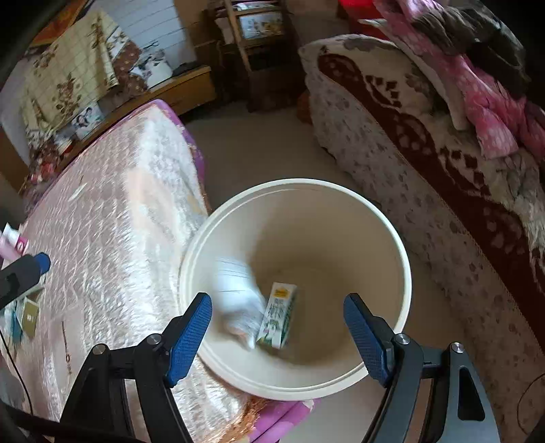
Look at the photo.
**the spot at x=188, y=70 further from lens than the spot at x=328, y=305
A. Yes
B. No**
A

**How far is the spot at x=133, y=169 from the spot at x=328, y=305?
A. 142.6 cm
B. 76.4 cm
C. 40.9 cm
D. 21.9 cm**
C

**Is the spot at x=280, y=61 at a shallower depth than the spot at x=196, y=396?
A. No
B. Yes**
A

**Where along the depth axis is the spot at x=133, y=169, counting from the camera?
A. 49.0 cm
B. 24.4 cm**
B

